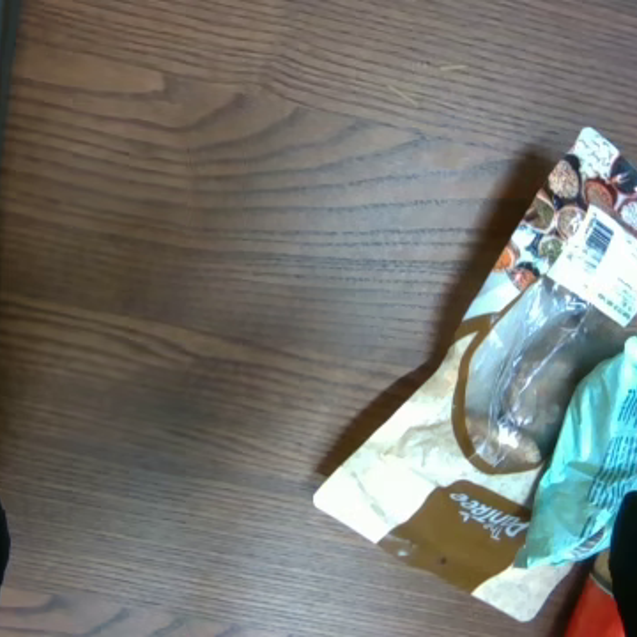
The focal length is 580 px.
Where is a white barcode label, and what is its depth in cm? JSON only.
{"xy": [604, 268], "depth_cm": 28.4}
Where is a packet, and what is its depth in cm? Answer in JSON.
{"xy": [430, 489], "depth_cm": 29.2}
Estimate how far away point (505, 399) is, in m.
0.291
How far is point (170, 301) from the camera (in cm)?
29.8
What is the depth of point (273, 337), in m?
0.303
